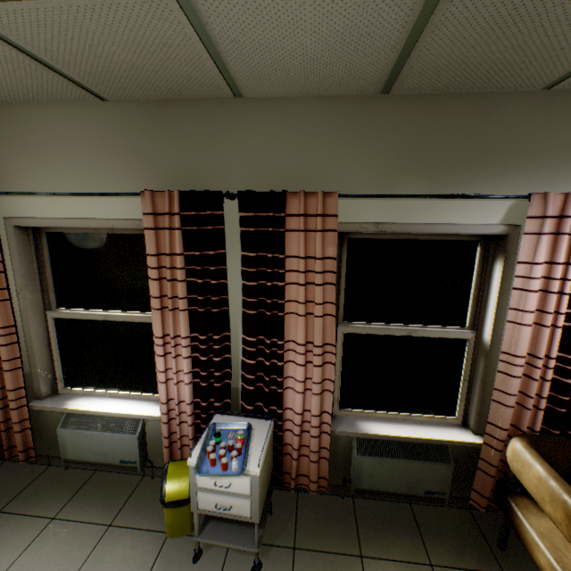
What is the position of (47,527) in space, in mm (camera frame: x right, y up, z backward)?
(-1911, -1947, -2295)

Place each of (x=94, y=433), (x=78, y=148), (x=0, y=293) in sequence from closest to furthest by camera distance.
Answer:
(x=78, y=148)
(x=0, y=293)
(x=94, y=433)

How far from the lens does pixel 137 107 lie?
2.14 meters

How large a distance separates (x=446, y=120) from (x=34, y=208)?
10.7 ft

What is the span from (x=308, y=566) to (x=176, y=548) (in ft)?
3.28

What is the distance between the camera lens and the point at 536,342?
2.00 metres

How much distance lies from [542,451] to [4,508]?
4.26 meters

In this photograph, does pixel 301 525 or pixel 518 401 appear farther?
pixel 301 525

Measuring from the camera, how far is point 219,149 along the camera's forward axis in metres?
2.14

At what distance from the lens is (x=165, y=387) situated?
238 cm

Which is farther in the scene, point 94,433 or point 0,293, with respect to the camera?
point 94,433

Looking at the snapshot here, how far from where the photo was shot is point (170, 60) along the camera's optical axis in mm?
1575

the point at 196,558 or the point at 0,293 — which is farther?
the point at 0,293

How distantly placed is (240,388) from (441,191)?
2.24 metres

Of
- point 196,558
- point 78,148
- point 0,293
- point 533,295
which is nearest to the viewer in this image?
point 533,295

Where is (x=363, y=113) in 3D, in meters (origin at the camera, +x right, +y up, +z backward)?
(0.55, 1.20, -2.00)

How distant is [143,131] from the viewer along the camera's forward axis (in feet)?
7.13

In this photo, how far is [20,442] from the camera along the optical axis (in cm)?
265

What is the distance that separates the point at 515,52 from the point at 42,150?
10.6 feet

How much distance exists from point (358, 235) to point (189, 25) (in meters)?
1.64

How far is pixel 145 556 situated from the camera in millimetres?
2109

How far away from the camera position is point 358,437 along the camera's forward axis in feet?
8.13

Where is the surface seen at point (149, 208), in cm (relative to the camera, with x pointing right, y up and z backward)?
(-100, 56, -209)
